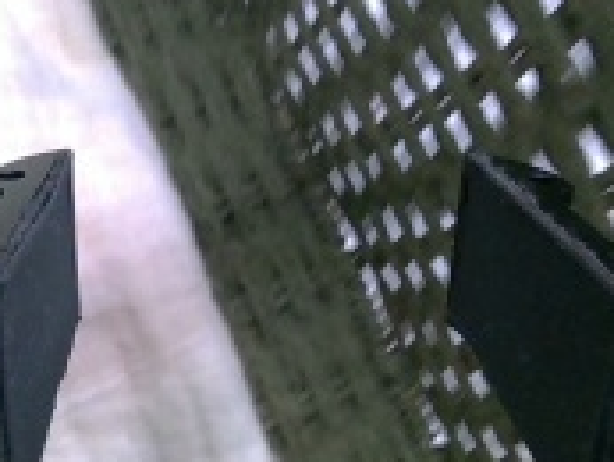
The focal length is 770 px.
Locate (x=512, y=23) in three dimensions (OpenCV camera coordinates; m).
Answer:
(0.034, -0.035, 0.132)

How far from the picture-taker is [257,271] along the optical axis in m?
0.187

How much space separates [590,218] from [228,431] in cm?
8.7

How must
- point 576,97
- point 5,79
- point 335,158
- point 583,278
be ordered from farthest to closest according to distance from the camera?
point 335,158
point 5,79
point 576,97
point 583,278

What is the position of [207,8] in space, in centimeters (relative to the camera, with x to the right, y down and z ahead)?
(-2.6, -5.8, 19.5)

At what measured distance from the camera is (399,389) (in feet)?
0.645

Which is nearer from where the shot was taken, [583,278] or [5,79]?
[583,278]

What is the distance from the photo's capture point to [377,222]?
0.596 ft

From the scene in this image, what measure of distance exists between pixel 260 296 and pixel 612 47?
0.317 ft

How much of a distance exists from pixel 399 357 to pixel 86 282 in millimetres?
79

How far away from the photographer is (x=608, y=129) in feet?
0.410

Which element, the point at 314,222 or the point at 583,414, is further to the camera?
the point at 314,222

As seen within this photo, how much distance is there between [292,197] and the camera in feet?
0.640

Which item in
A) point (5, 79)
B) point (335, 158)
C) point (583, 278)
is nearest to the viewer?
point (583, 278)

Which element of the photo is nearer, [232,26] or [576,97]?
[576,97]

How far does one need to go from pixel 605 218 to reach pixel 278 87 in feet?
0.295

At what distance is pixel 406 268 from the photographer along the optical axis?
7.07 inches

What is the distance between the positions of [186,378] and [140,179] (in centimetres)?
4.6

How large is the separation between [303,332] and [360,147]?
4.7cm

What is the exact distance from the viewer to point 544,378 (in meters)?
0.087

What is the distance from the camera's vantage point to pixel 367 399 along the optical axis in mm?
193

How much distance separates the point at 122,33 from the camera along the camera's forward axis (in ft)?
0.601

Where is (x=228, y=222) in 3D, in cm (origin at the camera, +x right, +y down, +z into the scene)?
(-1.9, -0.2, 18.6)
